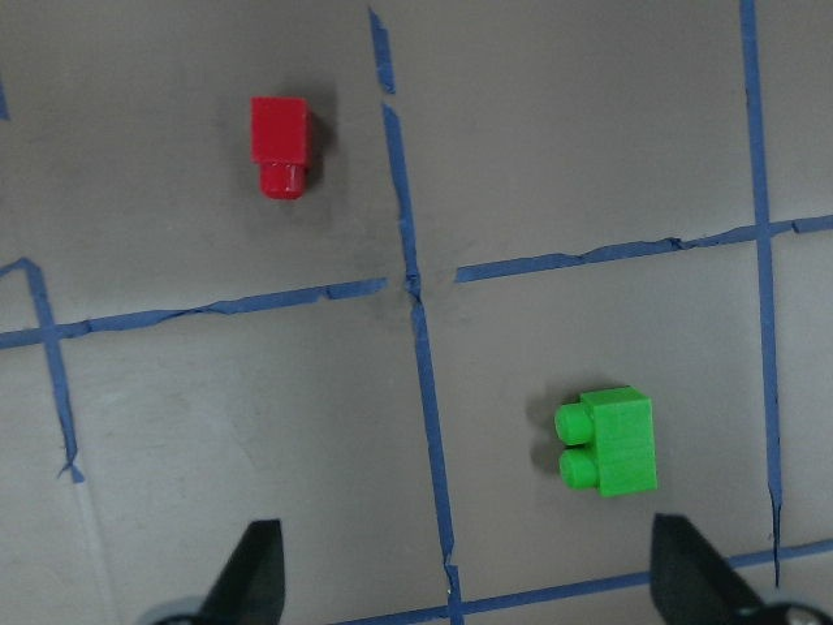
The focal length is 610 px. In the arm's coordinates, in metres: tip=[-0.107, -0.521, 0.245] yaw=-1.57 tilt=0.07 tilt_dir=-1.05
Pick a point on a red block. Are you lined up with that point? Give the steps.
Red block: at (279, 117)
Spot straight below the gripper: (415, 370)
Gap right in the image ~ -0.078 m
Gap up in the image ~ 0.158 m
Image right, in the arm's axes = (cos(yaw), sin(yaw)) = (cos(-1.57), sin(-1.57)) = (0.001, -1.000)
Image up, in the arm's axes = (-sin(yaw), cos(yaw)) = (1.000, 0.001)
Move = gap right * image right + gap up * image up = -0.078 * (0.001, -1.000) + 0.158 * (1.000, 0.001) = (0.158, 0.078) m
New position = tip + move = (-0.107, -0.521) + (0.158, 0.078) = (0.051, -0.443) m
Length of the move = sqrt(0.158**2 + 0.078**2) = 0.176 m
Lined up (within 0.02 m)? 0.176 >= 0.02, so no
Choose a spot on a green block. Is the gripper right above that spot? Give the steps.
Green block: at (605, 430)
Spot straight below the gripper: (415, 370)
Gap right in the image ~ 0.119 m
Gap up in the image ~ -0.038 m
Image right, in the arm's axes = (cos(yaw), sin(yaw)) = (cos(-1.57), sin(-1.57)) = (0.001, -1.000)
Image up, in the arm's axes = (-sin(yaw), cos(yaw)) = (1.000, 0.001)
Move = gap right * image right + gap up * image up = 0.119 * (0.001, -1.000) + (-0.038) * (1.000, 0.001) = (-0.038, -0.119) m
New position = tip + move = (-0.107, -0.521) + (-0.038, -0.119) = (-0.145, -0.640) m
Length of the move = sqrt((-0.038)**2 + (-0.119)**2) = 0.125 m
Lined up (within 0.02 m)? 0.125 >= 0.02, so no
